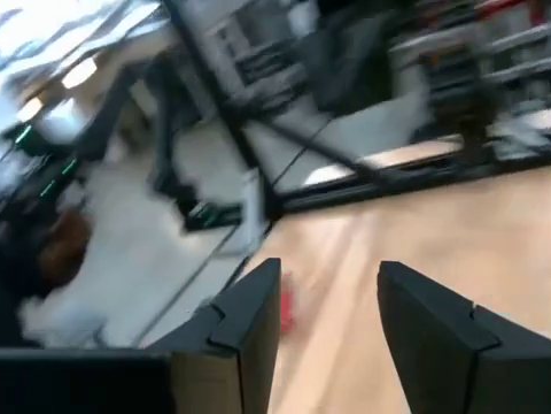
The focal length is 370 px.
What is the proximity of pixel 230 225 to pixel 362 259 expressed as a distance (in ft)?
1.211

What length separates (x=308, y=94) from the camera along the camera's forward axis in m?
0.261

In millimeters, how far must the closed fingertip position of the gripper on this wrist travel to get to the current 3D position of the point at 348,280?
391

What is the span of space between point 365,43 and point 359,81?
1.04 inches

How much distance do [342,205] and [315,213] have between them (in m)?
0.058

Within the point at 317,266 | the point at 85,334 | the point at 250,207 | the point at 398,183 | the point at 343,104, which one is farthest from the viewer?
the point at 85,334

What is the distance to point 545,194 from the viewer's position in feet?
1.442

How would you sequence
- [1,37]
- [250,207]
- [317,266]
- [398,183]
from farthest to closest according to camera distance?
[1,37], [250,207], [398,183], [317,266]

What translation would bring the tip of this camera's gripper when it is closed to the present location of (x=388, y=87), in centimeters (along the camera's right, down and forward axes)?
(6.8, -10.7, 16.2)

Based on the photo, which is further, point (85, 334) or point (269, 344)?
point (85, 334)

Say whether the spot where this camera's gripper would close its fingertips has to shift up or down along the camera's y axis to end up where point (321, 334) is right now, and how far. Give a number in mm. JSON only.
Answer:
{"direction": "down", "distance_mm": 125}

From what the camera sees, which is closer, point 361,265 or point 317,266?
point 361,265

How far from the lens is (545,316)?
308 mm

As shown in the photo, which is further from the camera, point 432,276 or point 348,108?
point 432,276

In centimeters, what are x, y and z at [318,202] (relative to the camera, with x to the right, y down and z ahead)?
(8.2, -0.8, 69.7)

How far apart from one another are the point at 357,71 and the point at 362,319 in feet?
0.891

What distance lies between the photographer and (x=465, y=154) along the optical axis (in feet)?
1.709

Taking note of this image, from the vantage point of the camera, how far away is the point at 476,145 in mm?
510

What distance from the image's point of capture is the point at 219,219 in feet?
2.770

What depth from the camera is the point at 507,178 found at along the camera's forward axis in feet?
1.661

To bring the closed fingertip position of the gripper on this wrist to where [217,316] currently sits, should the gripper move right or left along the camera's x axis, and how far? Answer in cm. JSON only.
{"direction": "left", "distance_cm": 2.6}

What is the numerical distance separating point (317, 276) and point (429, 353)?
459mm

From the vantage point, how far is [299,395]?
0.364 meters

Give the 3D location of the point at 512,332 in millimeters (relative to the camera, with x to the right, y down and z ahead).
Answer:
(41, 22, 61)

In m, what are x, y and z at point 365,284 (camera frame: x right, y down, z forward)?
(0.113, 0.097, 0.460)

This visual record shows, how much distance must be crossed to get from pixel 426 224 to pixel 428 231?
18mm

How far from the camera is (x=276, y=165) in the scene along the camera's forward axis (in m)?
0.694
